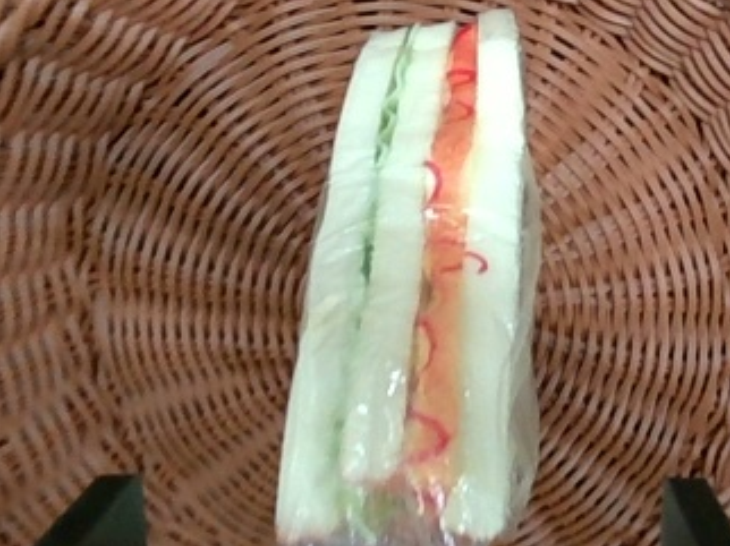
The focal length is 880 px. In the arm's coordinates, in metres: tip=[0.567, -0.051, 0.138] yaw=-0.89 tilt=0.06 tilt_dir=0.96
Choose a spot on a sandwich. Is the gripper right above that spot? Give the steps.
Sandwich: pixel (418, 277)
Spot straight below the gripper: (415, 464)
Offset right in the image ≈ -0.001 m
Offset up in the image ≈ 0.033 m
Image right, in the arm's axes = (cos(yaw), sin(yaw)) = (cos(-0.89), sin(-0.89)) = (0.629, -0.777)
Image up, in the arm's axes = (-sin(yaw), cos(yaw)) = (0.777, 0.629)
Move = offset right × image right + offset up × image up = -0.001 × (0.629, -0.777) + 0.033 × (0.777, 0.629) = (0.025, 0.022) m
Target = tip + move = (0.567, -0.051) + (0.025, 0.022) = (0.592, -0.029) m
Distance to move = √(0.025² + 0.022²) = 0.033 m
Lined up (within 0.02 m)? 0.033 ≥ 0.02, so no
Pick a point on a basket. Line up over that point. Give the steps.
Basket: pixel (719, 107)
Spot straight below the gripper: (415, 464)
Offset right in the image ≈ 0.086 m
Offset up in the image ≈ 0.071 m
Image right, in the arm's axes = (cos(yaw), sin(yaw)) = (cos(-0.89), sin(-0.89)) = (0.629, -0.777)
Image up, in the arm's axes = (-sin(yaw), cos(yaw)) = (0.777, 0.629)
Move = offset right × image right + offset up × image up = 0.086 × (0.629, -0.777) + 0.071 × (0.777, 0.629) = (0.109, -0.022) m
Target = tip + move = (0.567, -0.051) + (0.109, -0.022) = (0.676, -0.073) m
Distance to move = √(0.109² + (-0.022)²) = 0.111 m
Already lined up (within 0.02 m)? 0.111 ≥ 0.02, so no
